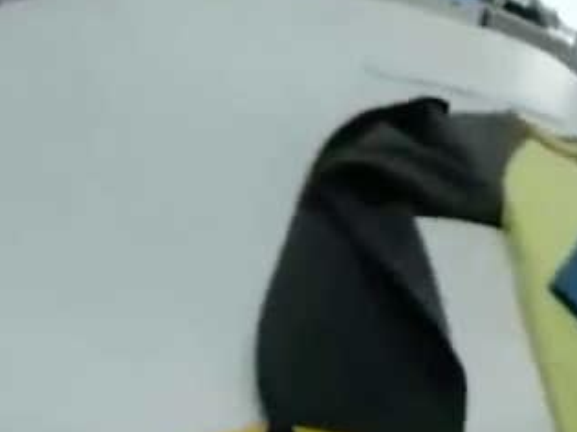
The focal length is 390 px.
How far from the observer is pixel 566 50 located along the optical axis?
2.151 meters

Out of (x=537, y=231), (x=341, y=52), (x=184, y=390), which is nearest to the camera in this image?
(x=184, y=390)

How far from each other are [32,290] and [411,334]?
0.551ft

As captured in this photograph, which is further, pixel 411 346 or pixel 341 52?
pixel 341 52

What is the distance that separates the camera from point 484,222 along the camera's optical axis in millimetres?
217

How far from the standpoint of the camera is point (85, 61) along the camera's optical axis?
34.6 centimetres

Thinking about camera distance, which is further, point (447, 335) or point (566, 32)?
point (566, 32)

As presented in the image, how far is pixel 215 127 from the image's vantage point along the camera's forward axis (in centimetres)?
25.8

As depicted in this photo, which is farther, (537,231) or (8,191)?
(537,231)

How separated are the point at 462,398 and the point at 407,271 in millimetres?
64

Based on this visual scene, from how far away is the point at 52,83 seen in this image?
0.305 meters

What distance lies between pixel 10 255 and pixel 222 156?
13.5 cm

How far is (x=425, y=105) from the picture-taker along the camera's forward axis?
0.895 feet

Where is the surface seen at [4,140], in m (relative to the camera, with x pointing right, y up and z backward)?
(-0.210, 0.064, -0.232)

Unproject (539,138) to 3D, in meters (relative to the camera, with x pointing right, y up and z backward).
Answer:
(0.258, 0.088, -0.338)

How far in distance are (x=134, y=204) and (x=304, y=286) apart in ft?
0.328

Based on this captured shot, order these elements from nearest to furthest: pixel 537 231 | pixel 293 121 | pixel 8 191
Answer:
pixel 8 191, pixel 537 231, pixel 293 121

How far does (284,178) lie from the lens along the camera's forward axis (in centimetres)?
22.4

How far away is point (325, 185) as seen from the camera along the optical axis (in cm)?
20.7

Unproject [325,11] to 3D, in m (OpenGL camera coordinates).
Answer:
(0.063, 0.345, -0.590)

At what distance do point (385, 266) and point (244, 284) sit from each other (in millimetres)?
64

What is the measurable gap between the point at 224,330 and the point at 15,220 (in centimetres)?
13.5

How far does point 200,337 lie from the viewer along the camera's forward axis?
0.143 metres
